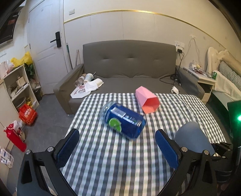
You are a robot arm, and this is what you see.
1. Pick the nearer of the grey sofa at x=129, y=63 and the checked tabletop at x=113, y=158. Reply in plain English.
Of the grey sofa at x=129, y=63 and the checked tabletop at x=113, y=158, the shallower in depth is the checked tabletop.
2. If I'm looking through this camera, how far away is the point at x=124, y=25? Reply in plain English.
The estimated depth of the point at x=124, y=25 from the camera is 81 centimeters.
3. i need the depth for the point at x=87, y=61
Reply in plain English.
The depth at the point at x=87, y=61 is 101 centimeters.
4. How far does the point at x=124, y=25 sit from the point at x=127, y=179? Reply in plain English.
The point at x=127, y=179 and the point at x=124, y=25 are 128 centimeters apart.
5. Work out how far the point at x=87, y=61 is from the grey sofa at x=129, y=63. Reply in plain English.
The grey sofa at x=129, y=63 lies at a distance from the point at x=87, y=61 of about 51 centimeters.
